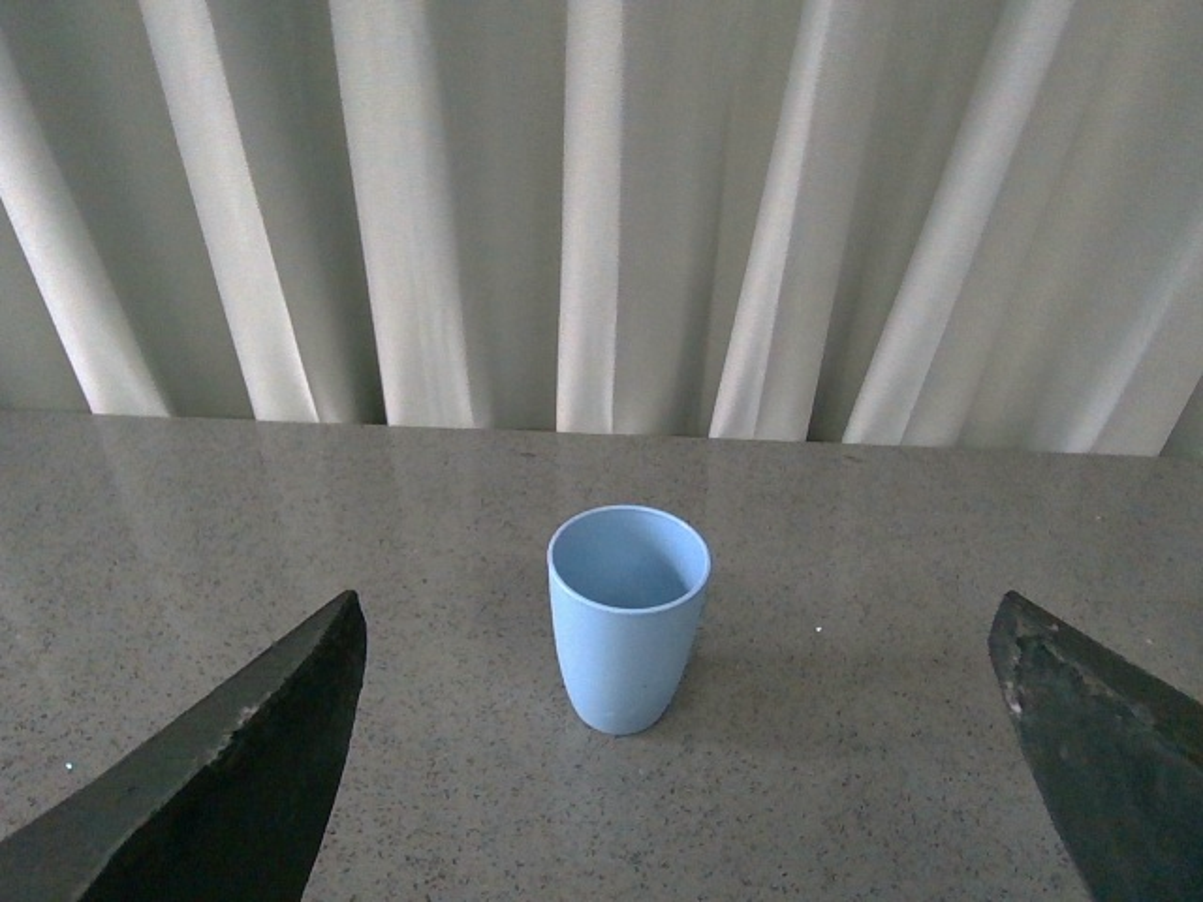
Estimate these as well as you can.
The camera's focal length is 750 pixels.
**Question:** 16 centimetres wide hole, the cup pass or not
**Answer:** Yep.

**Question:** Measure the cup for me, longest side. [centimetres]
**Answer:** 11.8 centimetres.

